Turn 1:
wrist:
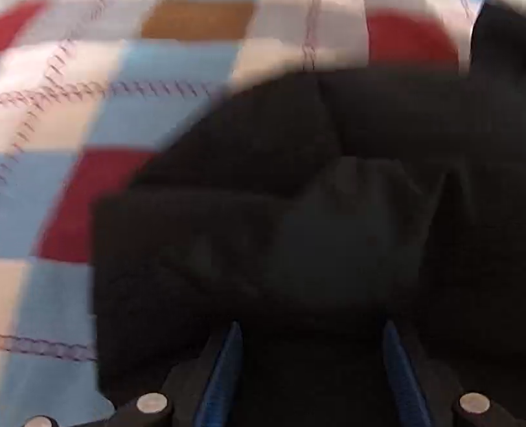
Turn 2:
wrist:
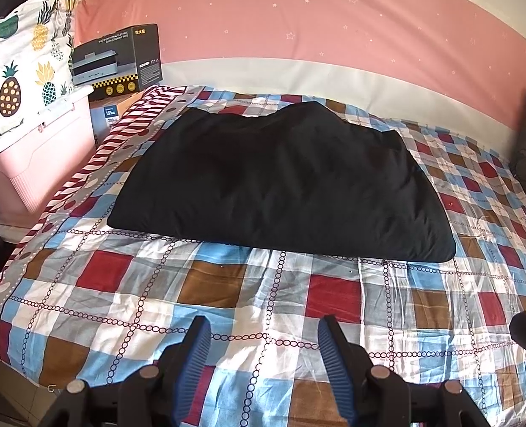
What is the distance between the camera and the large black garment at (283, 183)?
33.2 cm.

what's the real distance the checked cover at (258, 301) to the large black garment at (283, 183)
15.1 cm.

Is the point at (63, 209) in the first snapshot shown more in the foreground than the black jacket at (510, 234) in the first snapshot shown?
No.

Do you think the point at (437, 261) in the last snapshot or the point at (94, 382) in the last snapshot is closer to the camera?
The point at (94, 382) in the last snapshot.

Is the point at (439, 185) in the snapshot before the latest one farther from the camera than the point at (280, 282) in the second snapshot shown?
No.

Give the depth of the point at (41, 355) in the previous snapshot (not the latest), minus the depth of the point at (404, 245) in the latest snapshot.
-17.3 cm.

